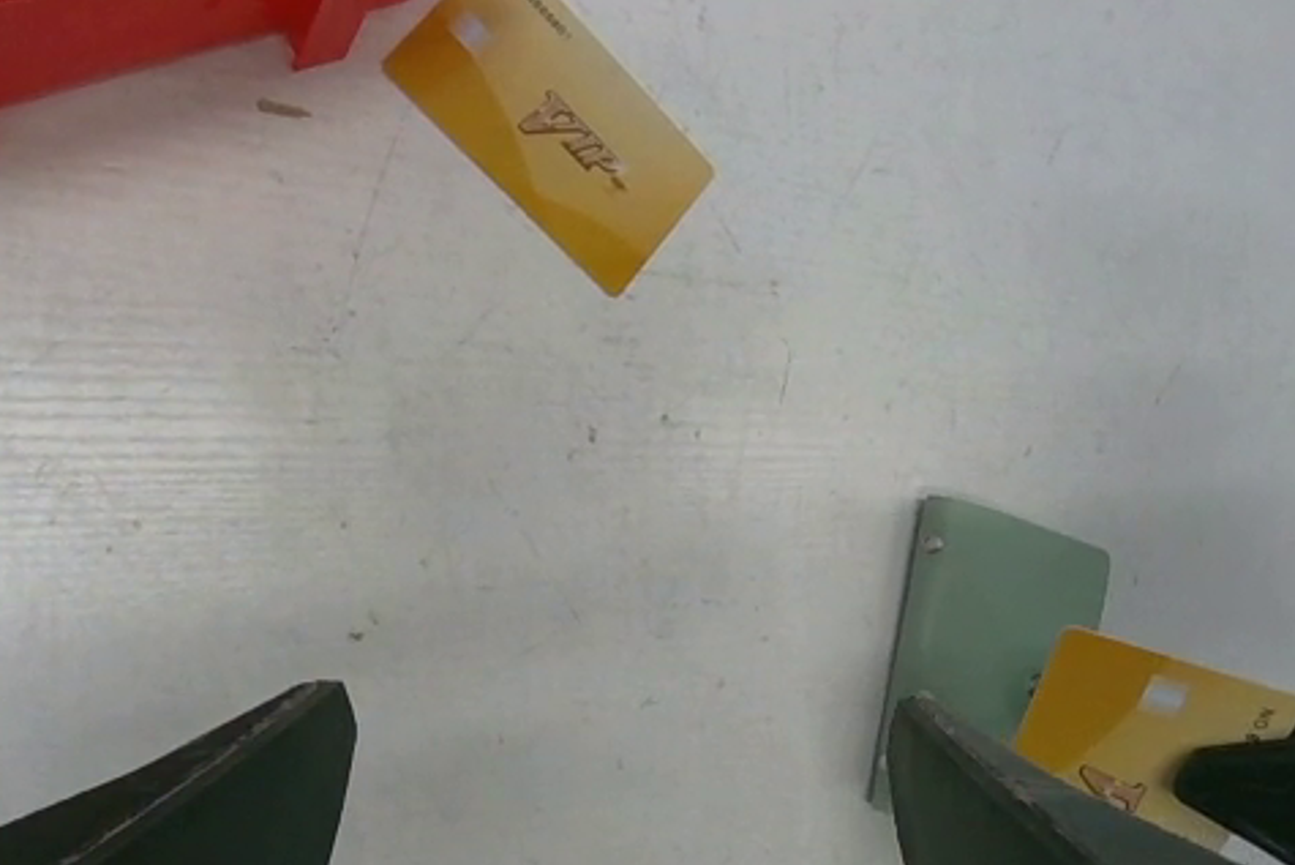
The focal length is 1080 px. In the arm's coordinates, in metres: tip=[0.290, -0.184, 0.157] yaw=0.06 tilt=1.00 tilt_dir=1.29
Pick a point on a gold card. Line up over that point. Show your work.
Gold card: at (503, 64)
Going straight down, the gripper lands at: (378, 672)
Gap right in the picture ≈ 0.029 m
Gap up in the picture ≈ 0.164 m
Picture right, in the arm's axes = (cos(yaw), sin(yaw)) = (cos(0.06), sin(0.06)) = (0.998, 0.060)
Picture up, in the arm's axes = (-sin(yaw), cos(yaw)) = (-0.060, 0.998)
Move = gap right × picture right + gap up × picture up = 0.029 × (0.998, 0.060) + 0.164 × (-0.060, 0.998) = (0.019, 0.165) m
Goal = tip + move = (0.290, -0.184) + (0.019, 0.165) = (0.309, -0.019) m
Distance to move = √(0.019² + 0.165²) = 0.166 m
Lined up before moving (within 0.02 m)? 0.166 ≥ 0.02, so no
